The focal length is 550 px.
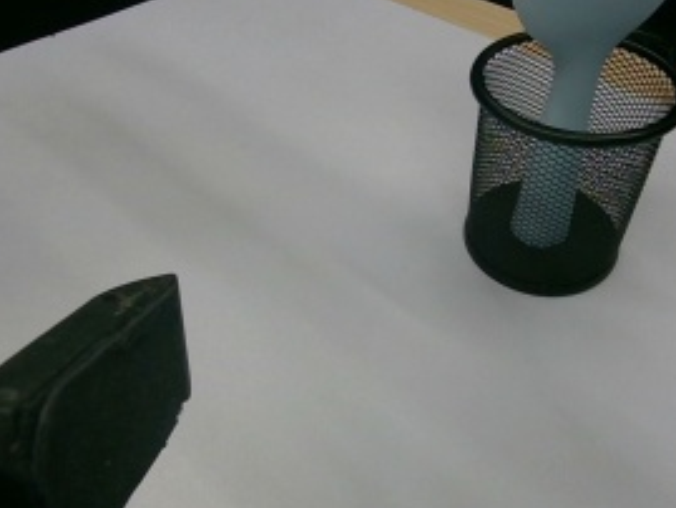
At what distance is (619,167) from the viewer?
20.4cm

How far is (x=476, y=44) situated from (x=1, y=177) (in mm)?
353

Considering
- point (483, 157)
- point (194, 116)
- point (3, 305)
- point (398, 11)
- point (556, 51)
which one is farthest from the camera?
point (398, 11)

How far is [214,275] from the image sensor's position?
11.61 inches

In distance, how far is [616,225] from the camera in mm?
235

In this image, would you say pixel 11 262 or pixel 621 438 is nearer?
pixel 621 438

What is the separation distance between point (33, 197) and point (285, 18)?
10.28 inches

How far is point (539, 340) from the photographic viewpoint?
24.8cm

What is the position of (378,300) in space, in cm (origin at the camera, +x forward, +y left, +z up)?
(27.3, -2.1, -2.3)

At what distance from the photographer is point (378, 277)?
283mm

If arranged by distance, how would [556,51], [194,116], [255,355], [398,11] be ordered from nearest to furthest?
[556,51]
[255,355]
[194,116]
[398,11]

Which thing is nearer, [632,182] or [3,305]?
[632,182]

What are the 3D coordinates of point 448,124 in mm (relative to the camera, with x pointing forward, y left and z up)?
(367, -76, 88)

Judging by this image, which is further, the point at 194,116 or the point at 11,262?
the point at 194,116

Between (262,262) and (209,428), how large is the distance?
0.306ft

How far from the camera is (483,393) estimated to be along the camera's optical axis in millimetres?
233

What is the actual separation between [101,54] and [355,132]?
0.783 ft

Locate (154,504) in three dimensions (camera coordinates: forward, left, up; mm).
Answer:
(218, 70, -97)

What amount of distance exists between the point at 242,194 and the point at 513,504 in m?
0.225

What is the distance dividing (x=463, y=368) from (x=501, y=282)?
2.11 inches

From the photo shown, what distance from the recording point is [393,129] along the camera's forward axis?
36.8cm

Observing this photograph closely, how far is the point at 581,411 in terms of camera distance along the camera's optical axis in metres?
0.222

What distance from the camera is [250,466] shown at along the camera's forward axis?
22.4 centimetres
